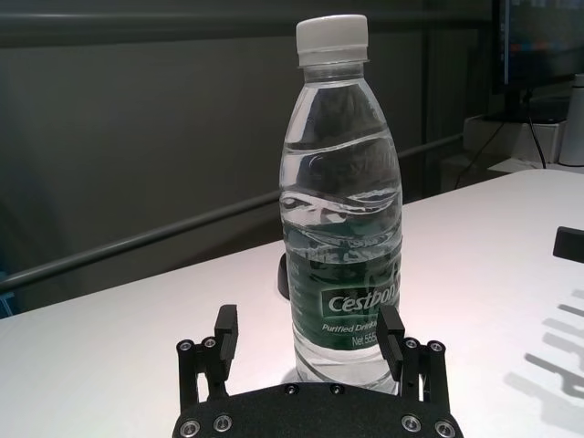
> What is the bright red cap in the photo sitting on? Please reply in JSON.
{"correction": "The cap is white, not bright red", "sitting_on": "a clear plastic bottle"}
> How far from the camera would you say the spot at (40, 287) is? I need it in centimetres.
Approximately 77.2 cm.
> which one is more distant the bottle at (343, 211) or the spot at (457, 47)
The spot at (457, 47).
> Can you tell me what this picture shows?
A clear bottle of water stands on a white table between the black fingers of a gripper, with a dark wall and part of a screen behind it.
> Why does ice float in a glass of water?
Ice floats because water expands as it freezes, making ice less dense than liquid water.
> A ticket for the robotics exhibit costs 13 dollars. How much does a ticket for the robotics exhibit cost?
A ticket costs 13 dollars.
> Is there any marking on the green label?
Yes, it has the brand name printed in pale lettering inside a rectangular outline.
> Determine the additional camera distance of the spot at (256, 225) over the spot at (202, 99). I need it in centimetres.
Approximately 19.7 cm.
